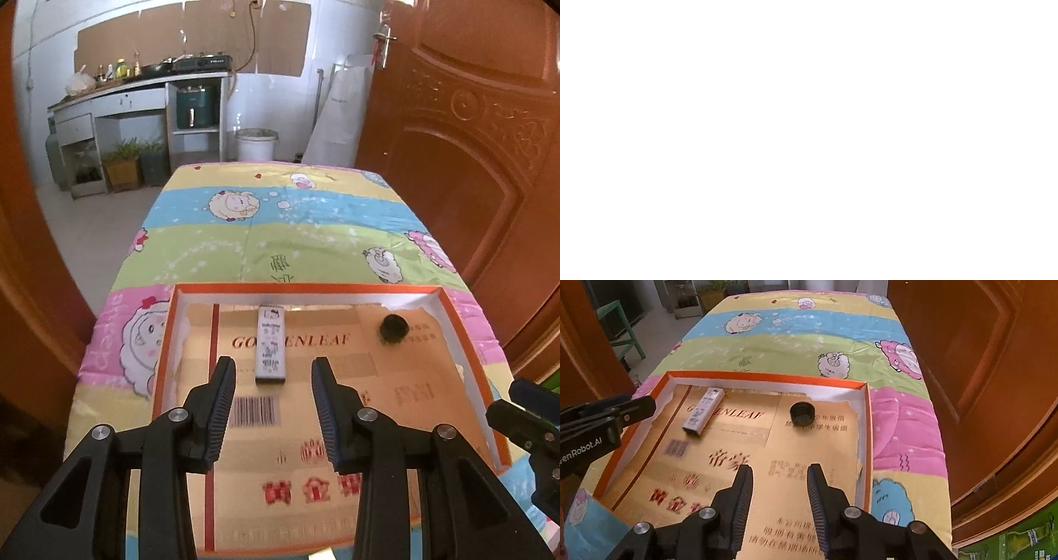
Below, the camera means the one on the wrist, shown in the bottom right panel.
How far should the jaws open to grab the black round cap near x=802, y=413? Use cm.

around 3.0 cm

